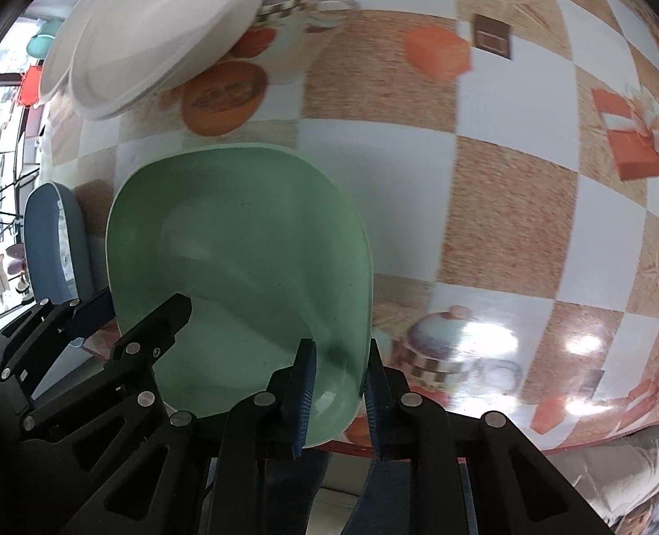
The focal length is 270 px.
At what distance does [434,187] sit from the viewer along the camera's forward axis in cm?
12.9

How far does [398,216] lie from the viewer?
138 millimetres

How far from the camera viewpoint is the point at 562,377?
0.431 ft

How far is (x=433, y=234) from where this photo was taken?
13.5 centimetres

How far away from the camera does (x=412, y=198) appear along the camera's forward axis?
134mm

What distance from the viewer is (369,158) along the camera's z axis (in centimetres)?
13.3

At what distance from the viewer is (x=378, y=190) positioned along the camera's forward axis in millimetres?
137

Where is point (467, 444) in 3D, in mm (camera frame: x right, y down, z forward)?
(37, 48, 57)

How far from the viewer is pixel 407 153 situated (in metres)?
0.128

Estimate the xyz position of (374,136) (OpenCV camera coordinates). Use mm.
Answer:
(23, -68, 129)

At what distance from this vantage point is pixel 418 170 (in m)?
0.129
